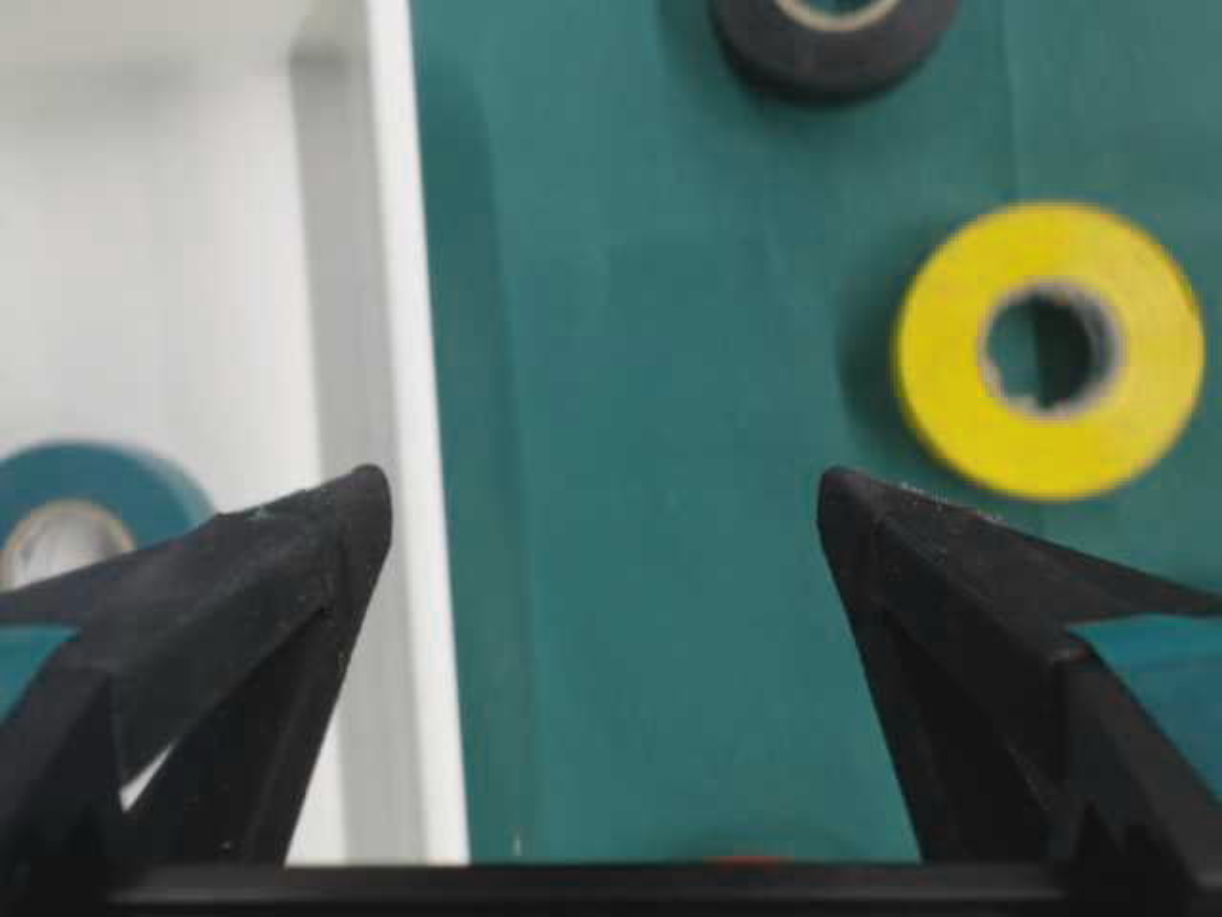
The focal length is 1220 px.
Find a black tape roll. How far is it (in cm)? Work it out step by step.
Pixel: (808, 52)
Opposite edges: (728, 49), (932, 49)
Span in the image = 932 - 728 = 204 px
Actual span ≈ 5.2 cm
Depth = focal length × actual span / span in the image = 1220 × 5.2 / 204 = 31.1 cm
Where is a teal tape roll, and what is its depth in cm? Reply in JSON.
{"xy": [79, 501], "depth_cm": 31.7}
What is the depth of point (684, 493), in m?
0.328
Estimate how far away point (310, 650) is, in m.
0.140
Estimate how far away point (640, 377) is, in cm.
33.0
